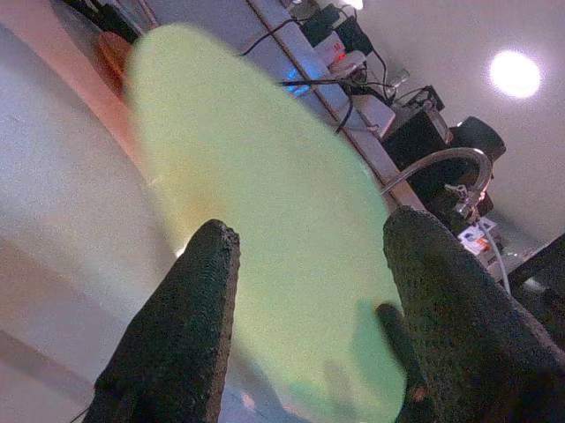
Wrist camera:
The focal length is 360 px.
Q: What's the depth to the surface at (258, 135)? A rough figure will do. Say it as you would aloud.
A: two hundred fourteen millimetres
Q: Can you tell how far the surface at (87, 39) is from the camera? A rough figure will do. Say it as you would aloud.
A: four hundred one millimetres
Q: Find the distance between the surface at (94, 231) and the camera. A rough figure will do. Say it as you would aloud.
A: one hundred eighty-five millimetres
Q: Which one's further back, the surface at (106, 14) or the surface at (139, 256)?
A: the surface at (106, 14)
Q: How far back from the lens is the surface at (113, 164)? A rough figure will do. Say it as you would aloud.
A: two hundred forty-nine millimetres
